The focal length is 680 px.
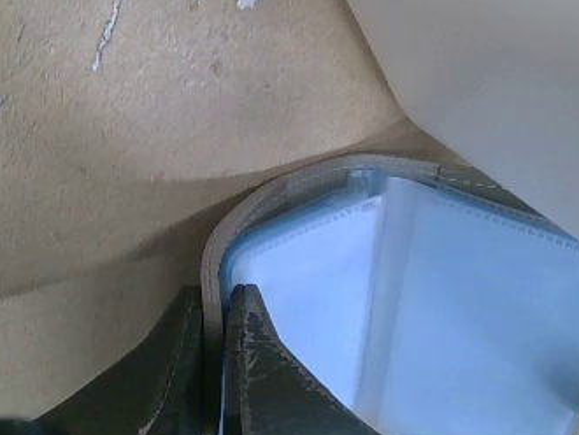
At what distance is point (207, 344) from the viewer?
0.110 metres

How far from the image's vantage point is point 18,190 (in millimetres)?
131

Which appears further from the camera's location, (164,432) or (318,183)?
(318,183)

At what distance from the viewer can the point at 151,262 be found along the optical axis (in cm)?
15.9

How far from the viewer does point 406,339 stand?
0.195m

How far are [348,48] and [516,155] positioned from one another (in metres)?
0.056

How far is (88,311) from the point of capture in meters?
0.157

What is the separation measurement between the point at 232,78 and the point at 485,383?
0.354 feet

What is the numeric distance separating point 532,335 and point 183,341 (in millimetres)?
104

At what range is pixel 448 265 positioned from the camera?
18.0cm

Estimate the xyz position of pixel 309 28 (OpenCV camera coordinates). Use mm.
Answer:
(4, -41, 148)

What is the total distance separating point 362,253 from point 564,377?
59mm

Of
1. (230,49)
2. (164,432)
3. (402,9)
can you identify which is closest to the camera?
(164,432)

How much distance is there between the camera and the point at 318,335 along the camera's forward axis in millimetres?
183

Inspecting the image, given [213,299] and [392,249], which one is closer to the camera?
[213,299]

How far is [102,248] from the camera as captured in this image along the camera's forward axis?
0.149 metres

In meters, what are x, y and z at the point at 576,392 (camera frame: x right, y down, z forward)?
(0.072, 0.044, 0.176)

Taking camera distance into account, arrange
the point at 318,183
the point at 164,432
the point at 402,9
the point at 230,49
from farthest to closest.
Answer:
the point at 318,183 > the point at 230,49 > the point at 402,9 > the point at 164,432

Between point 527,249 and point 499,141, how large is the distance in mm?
61

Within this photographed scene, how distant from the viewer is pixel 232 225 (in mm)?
158

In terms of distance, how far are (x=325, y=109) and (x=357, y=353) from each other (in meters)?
0.075

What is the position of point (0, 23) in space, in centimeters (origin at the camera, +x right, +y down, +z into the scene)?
(-4.9, -3.3, 11.3)

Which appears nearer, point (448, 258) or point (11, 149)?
point (11, 149)
